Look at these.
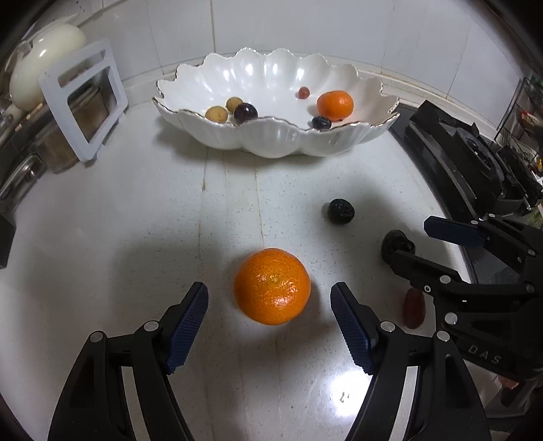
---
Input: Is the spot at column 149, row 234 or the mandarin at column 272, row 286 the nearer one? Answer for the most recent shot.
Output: The mandarin at column 272, row 286
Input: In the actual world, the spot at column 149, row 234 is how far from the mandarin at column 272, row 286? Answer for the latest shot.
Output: 4.7 inches
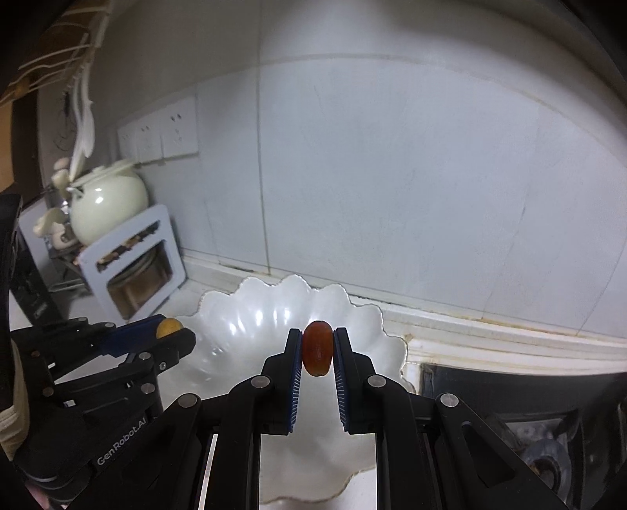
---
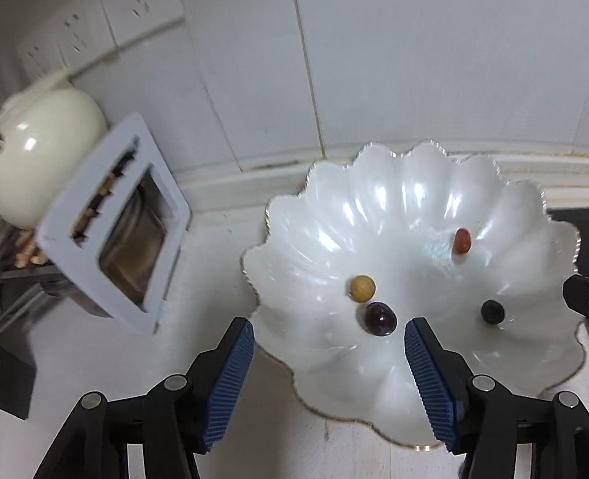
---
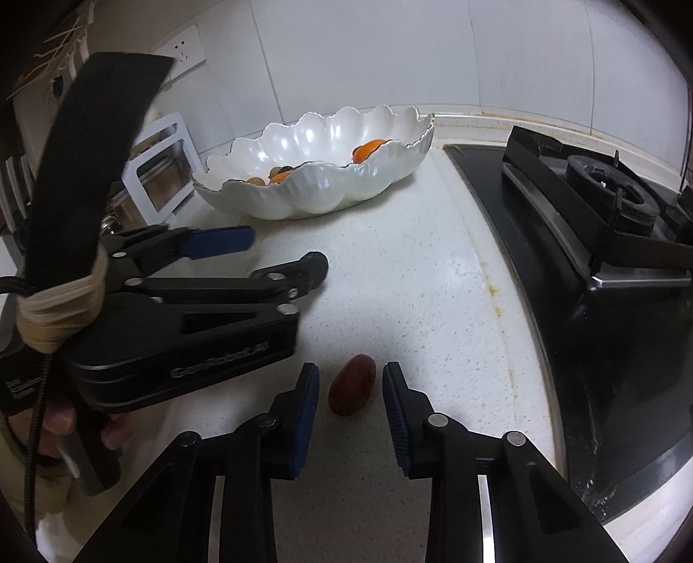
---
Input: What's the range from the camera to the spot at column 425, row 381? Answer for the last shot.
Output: 5.0 inches
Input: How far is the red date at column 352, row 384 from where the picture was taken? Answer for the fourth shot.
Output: 4.7 inches
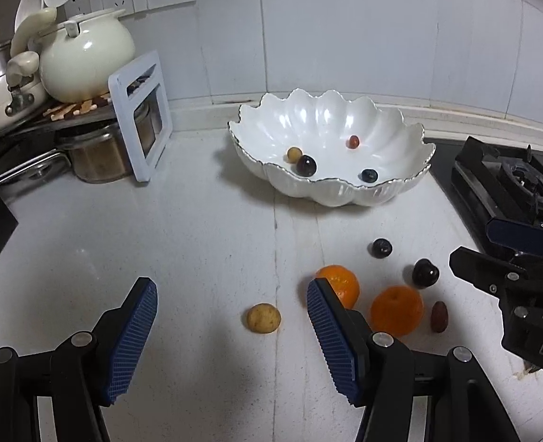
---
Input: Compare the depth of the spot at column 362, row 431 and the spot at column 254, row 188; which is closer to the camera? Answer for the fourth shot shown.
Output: The spot at column 362, row 431
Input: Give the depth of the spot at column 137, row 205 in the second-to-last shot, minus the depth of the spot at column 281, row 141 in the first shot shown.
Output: 5.7 inches
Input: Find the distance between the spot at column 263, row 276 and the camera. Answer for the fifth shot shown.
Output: 11.2 inches
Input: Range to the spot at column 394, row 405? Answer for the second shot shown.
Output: 2.4 inches
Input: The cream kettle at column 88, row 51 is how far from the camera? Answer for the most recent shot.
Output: 11.2 inches
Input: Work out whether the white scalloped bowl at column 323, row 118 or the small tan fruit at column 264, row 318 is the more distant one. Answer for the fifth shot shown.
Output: The white scalloped bowl
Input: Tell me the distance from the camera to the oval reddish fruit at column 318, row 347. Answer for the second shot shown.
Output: 4.4 inches
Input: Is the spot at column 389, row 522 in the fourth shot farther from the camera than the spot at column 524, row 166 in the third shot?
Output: No
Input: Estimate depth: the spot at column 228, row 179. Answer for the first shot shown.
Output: 7.4 inches
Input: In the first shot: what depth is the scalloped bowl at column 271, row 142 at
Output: 5.6 inches
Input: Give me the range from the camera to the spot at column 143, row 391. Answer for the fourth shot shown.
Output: 2.2 inches
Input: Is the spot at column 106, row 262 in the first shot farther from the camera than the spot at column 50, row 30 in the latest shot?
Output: No
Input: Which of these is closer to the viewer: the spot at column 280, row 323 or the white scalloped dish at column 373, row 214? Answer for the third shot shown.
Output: The spot at column 280, row 323
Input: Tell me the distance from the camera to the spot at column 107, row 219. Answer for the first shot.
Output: 6.5 inches
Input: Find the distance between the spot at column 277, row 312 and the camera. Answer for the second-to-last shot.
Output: 3.6 inches
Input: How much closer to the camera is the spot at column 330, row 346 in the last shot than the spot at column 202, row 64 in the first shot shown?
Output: 5.4 inches
